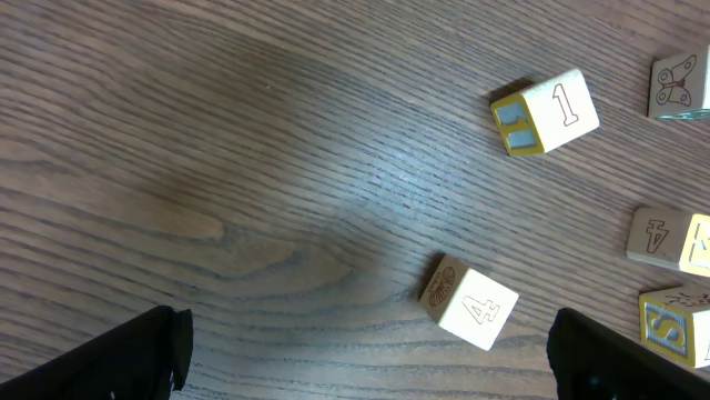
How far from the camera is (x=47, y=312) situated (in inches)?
6.52

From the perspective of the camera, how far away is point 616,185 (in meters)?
0.20

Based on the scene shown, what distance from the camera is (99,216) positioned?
0.545ft

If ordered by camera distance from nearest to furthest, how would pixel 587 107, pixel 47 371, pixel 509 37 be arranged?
pixel 47 371, pixel 587 107, pixel 509 37

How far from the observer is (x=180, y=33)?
166 mm

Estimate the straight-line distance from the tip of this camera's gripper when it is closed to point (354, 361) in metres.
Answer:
0.11

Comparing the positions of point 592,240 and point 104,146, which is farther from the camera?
point 592,240

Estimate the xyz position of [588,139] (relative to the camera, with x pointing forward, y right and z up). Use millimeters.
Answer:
(198, 129, 34)

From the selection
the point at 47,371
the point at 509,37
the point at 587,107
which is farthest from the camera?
the point at 509,37

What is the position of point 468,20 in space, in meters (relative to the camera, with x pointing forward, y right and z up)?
(0.184, 0.058, 0.093)

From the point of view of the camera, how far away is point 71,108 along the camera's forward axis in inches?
6.35

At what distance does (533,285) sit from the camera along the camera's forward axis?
0.20m

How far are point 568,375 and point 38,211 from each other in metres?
0.21

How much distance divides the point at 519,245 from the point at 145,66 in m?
0.21

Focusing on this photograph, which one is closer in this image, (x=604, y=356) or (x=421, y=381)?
(x=604, y=356)

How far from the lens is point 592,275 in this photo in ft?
0.67

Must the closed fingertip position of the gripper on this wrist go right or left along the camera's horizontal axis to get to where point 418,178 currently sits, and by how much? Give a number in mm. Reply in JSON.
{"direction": "right", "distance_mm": 33}

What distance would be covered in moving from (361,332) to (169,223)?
0.360ft

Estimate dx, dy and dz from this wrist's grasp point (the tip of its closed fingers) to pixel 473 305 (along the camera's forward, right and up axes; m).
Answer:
(0.068, 0.054, -0.013)

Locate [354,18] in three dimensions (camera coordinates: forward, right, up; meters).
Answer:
(0.176, -0.001, 0.090)

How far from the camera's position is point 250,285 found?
0.584ft

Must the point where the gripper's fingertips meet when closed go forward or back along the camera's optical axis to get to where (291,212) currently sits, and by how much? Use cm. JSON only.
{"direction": "forward", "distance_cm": 8.3}

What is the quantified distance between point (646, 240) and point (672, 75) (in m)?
0.09

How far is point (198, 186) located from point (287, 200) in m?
0.04

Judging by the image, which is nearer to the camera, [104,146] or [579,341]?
[579,341]

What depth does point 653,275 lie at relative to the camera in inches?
8.28

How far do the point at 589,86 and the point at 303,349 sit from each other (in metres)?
0.21
